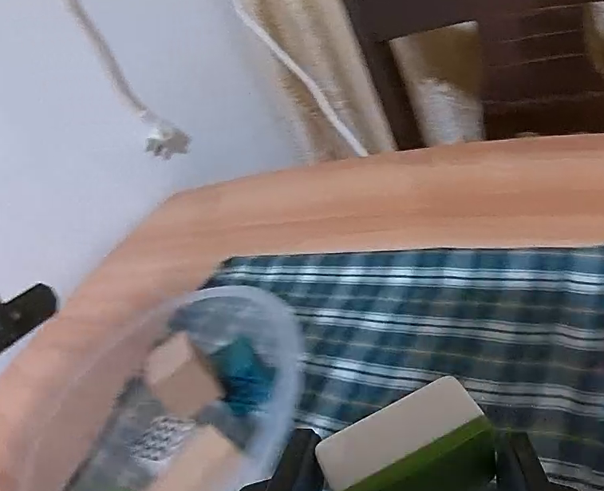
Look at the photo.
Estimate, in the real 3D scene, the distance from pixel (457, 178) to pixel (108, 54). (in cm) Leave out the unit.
59.4
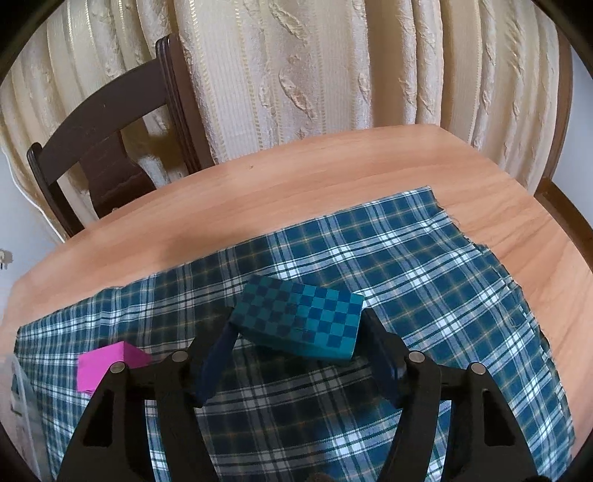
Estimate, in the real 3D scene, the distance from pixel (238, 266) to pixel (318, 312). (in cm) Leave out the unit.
8.0
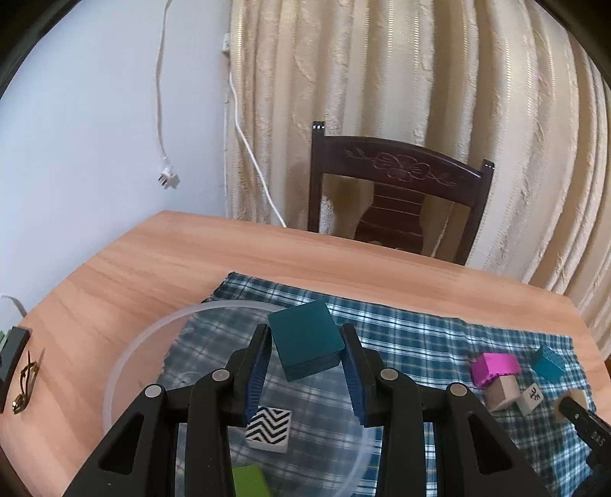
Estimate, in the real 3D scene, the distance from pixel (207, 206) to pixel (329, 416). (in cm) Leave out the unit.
73.5
